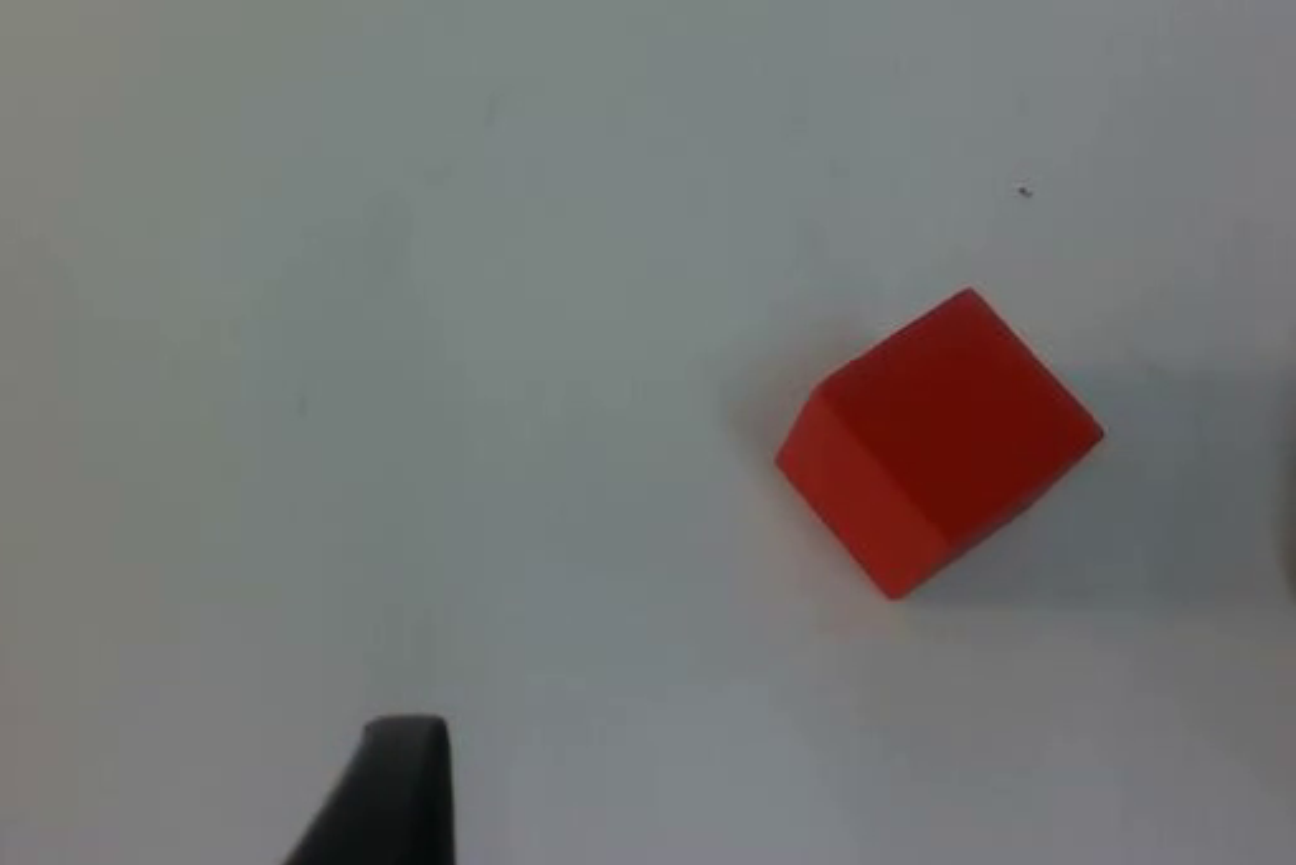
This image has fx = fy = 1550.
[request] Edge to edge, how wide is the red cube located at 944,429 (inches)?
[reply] Around 2.5 inches.
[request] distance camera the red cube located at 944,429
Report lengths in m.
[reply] Around 0.362 metres.
